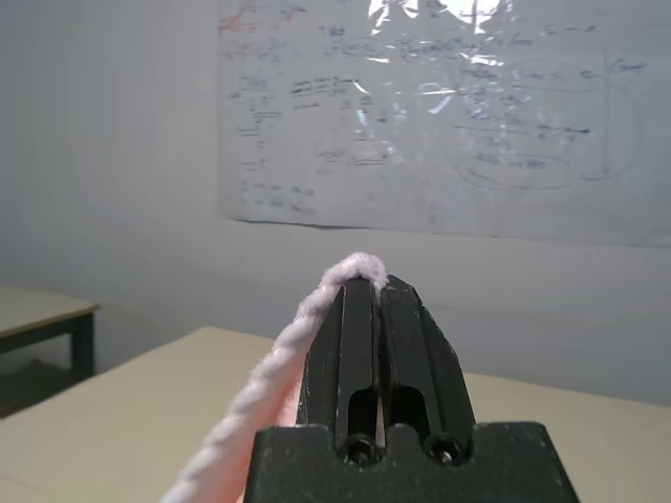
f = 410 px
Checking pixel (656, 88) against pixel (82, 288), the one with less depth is pixel (656, 88).
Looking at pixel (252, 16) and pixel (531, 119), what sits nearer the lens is pixel (531, 119).
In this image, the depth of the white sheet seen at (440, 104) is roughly 46.0 inches.
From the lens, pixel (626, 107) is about 40.3 inches away.
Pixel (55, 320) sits 43.9 inches from the camera.
